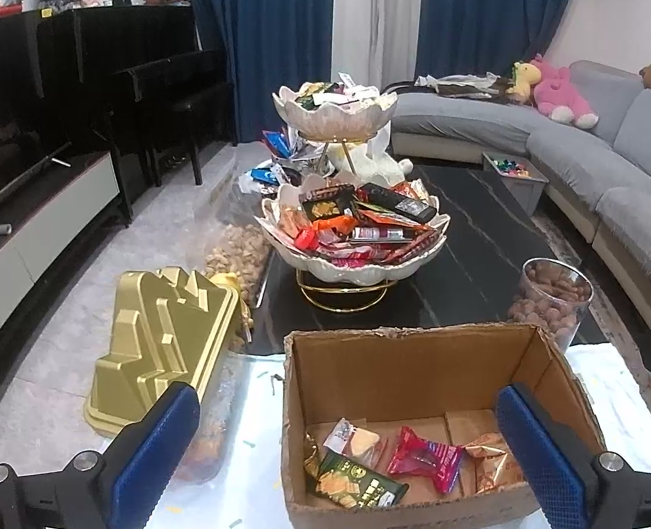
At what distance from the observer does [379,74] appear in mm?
2221

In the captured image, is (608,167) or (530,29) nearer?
(608,167)

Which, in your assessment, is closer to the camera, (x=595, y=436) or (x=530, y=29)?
(x=595, y=436)

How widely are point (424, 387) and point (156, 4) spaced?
8.467ft

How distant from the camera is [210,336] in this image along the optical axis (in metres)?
0.347

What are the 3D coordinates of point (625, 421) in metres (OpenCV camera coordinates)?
(0.397, 0.205, 0.327)

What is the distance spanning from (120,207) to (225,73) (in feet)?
4.418

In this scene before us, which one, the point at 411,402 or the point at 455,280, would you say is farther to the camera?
the point at 455,280

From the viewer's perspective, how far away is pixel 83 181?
1.206 m

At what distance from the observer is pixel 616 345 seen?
0.913m

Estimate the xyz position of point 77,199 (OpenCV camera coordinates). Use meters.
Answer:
(-0.983, -0.266, 1.184)

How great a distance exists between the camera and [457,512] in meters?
0.193

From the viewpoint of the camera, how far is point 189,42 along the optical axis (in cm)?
214.7

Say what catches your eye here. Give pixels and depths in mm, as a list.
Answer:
- pink snack packet (426, 457): 311 mm
- white cloth (234, 519): 286 mm
- dark marble coffee table (489, 235): 705 mm
- open cardboard box (412, 371): 318 mm

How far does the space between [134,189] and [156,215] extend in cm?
25.7

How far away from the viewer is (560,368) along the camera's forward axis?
0.257 meters

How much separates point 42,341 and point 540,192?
2201 mm

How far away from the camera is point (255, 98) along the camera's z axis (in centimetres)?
232.4
